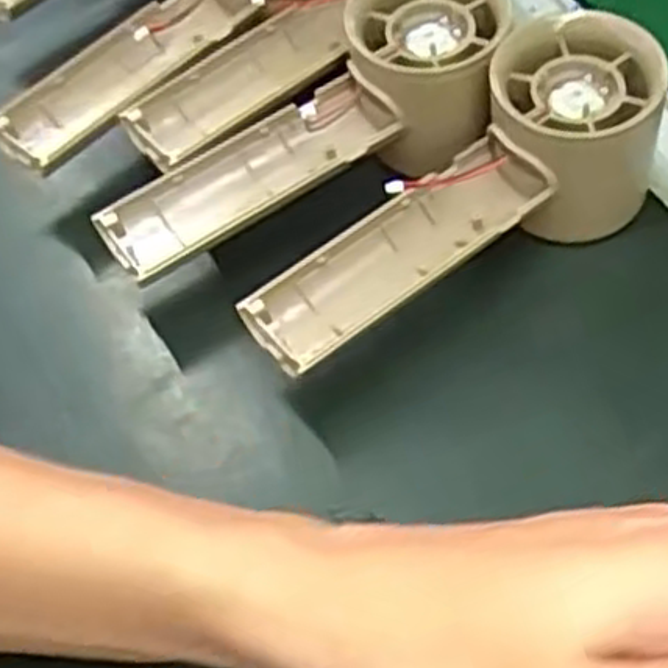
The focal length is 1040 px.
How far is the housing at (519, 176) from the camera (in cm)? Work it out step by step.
Edge pixels: (289, 376), (641, 26)
Real size ≈ 16.4 cm
Size in the image = sqrt((641 - 289)^2 + (376 - 26)^2) = 496 px
Distance from the camera = focal length * real size / size in the image = 1040 * 16.4 / 496 = 34.4 cm
